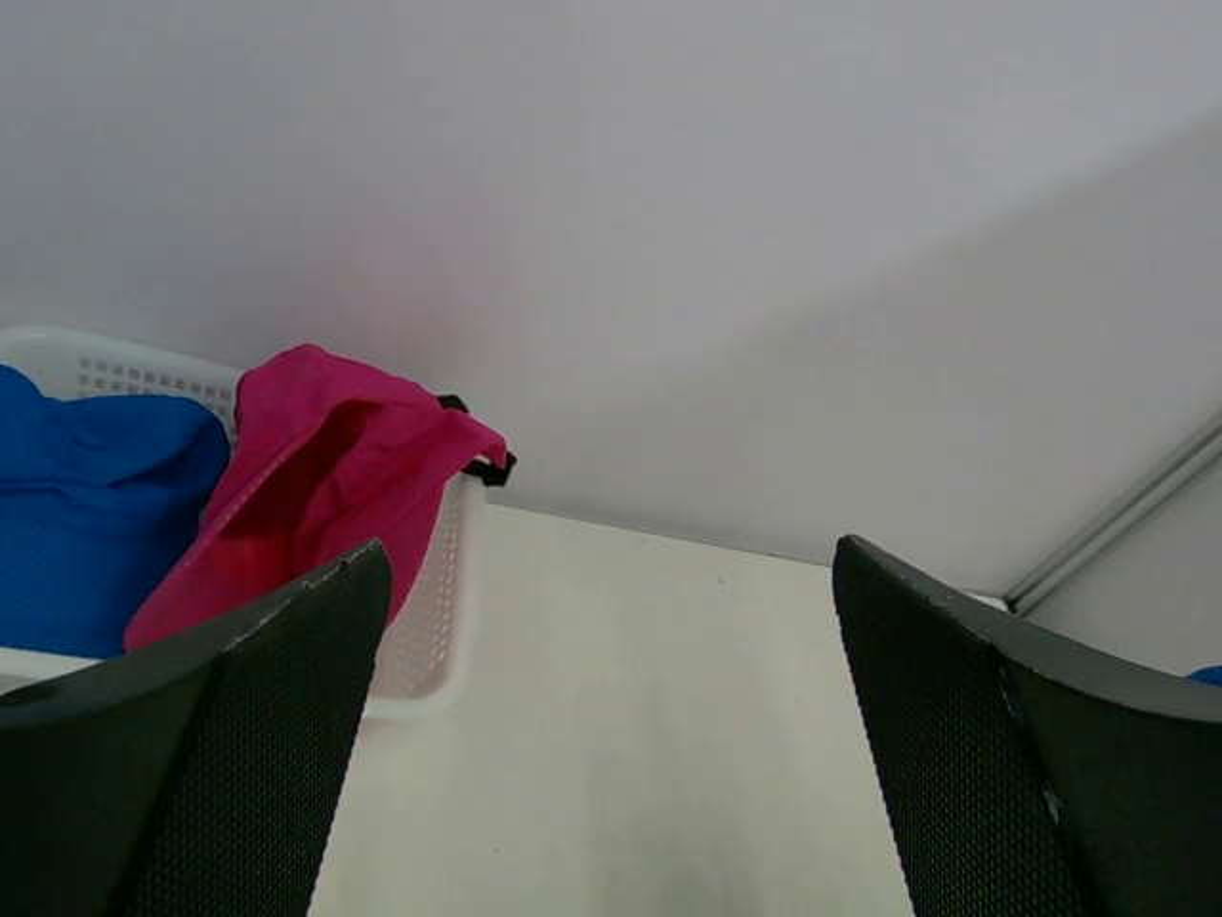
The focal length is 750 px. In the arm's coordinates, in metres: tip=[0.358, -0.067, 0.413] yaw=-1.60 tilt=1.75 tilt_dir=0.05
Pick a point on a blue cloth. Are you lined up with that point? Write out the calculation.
Blue cloth: at (107, 478)
Going straight down, the gripper lands: below the picture
Error right in the picture: about -0.221 m
Error up in the picture: about 0.248 m
Picture right, in the arm's axes = (cos(yaw), sin(yaw)) = (cos(-1.60), sin(-1.60)) = (-0.029, -1.000)
Picture up, in the arm's axes = (-sin(yaw), cos(yaw)) = (1.000, -0.029)
Move = error right * picture right + error up * picture up = -0.221 * (-0.029, -1.000) + 0.248 * (1.000, -0.029) = (0.254, 0.214) m
Goal = tip + move = (0.358, -0.067) + (0.254, 0.214) = (0.612, 0.147) m
Distance to move = sqrt(0.254^2 + 0.214^2) = 0.332 m
Lined up (within 0.02 m)? 0.332 >= 0.02, so no
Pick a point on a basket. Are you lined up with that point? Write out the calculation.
Basket: at (426, 644)
Going straight down, the gripper lands: below the picture
Error right in the picture: about -0.003 m
Error up in the picture: about 0.214 m
Picture right, in the arm's axes = (cos(yaw), sin(yaw)) = (cos(-1.60), sin(-1.60)) = (-0.029, -1.000)
Picture up, in the arm's axes = (-sin(yaw), cos(yaw)) = (1.000, -0.029)
Move = error right * picture right + error up * picture up = -0.003 * (-0.029, -1.000) + 0.214 * (1.000, -0.029) = (0.214, -0.003) m
Goal = tip + move = (0.358, -0.067) + (0.214, -0.003) = (0.572, -0.070) m
Distance to move = sqrt(0.214^2 + (-0.003)^2) = 0.214 m
Lined up (within 0.02 m)? 0.214 >= 0.02, so no
